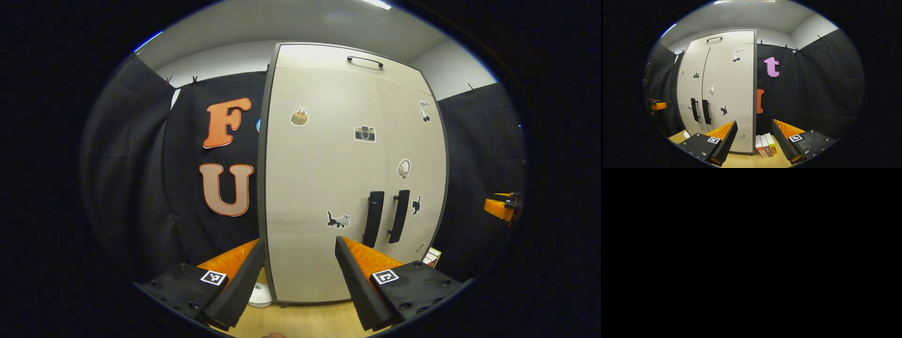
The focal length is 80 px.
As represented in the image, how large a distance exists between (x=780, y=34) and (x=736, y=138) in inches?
85.61

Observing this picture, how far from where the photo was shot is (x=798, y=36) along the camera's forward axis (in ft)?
3.83

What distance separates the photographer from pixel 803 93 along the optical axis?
750 millimetres

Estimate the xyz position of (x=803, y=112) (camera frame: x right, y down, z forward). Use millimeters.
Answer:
(588, 360, 684)

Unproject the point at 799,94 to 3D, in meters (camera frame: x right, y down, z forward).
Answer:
(0.571, 0.116, 0.793)

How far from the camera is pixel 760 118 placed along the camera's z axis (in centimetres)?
72.2

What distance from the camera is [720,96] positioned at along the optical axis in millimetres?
306

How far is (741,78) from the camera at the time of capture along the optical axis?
0.32m

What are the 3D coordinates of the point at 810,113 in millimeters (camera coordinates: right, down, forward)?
(629, 348, 588)

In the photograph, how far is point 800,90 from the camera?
0.79 m

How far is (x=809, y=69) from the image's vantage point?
0.69 metres

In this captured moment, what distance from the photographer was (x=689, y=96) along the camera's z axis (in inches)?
11.35

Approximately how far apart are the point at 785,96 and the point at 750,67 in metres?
0.62

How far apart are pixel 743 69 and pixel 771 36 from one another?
156.7 centimetres

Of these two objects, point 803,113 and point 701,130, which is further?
point 803,113

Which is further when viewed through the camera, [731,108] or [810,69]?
[810,69]

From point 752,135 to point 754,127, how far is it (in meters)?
0.07

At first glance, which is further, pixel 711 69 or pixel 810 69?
pixel 810 69

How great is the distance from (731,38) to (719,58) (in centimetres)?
16.4

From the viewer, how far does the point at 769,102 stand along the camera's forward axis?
0.75m

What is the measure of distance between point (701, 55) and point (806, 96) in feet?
3.40
